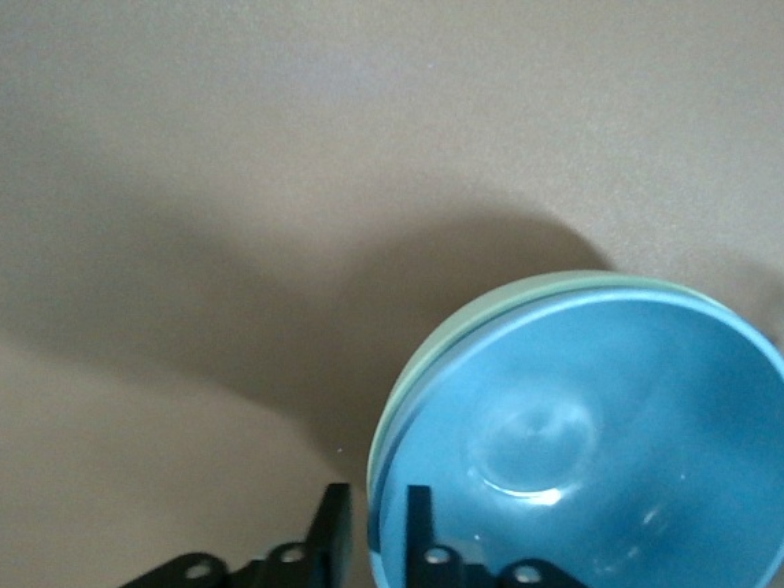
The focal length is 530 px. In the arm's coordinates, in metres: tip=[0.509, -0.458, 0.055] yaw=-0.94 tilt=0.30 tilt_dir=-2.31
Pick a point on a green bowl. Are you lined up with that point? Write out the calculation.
Green bowl: pixel (439, 341)
Going straight down, the gripper lands at: (378, 535)
Gap right in the image ≈ 0.019 m
Gap up in the image ≈ 0.065 m
Image right, in the arm's axes = (cos(yaw), sin(yaw)) = (cos(-0.94), sin(-0.94)) = (0.590, -0.808)
Image up, in the arm's axes = (-sin(yaw), cos(yaw)) = (0.808, 0.590)
Move = gap right * image right + gap up * image up = 0.019 * (0.590, -0.808) + 0.065 * (0.808, 0.590) = (0.064, 0.023) m
Target = tip + move = (0.509, -0.458) + (0.064, 0.023) = (0.573, -0.435) m
Distance to move = sqrt(0.064^2 + 0.023^2) = 0.068 m
Lined up (within 0.02 m)? 0.068 >= 0.02, so no
